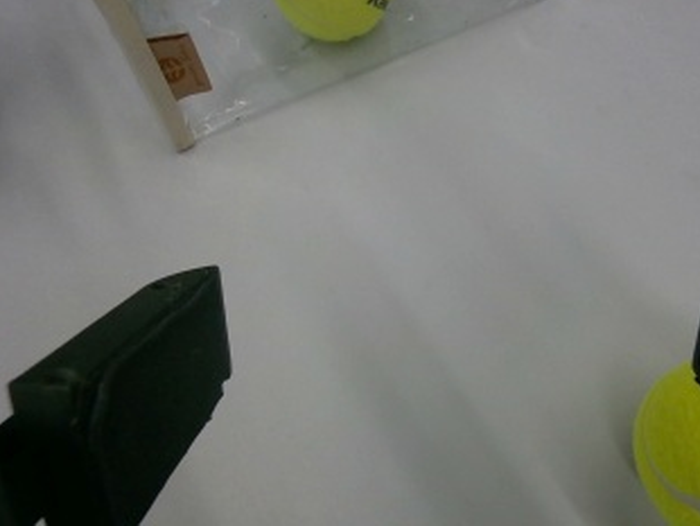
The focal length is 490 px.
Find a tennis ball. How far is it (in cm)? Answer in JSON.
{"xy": [335, 12], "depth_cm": 24.7}
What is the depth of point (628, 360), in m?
0.206
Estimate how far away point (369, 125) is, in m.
0.259
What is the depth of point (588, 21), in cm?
29.0
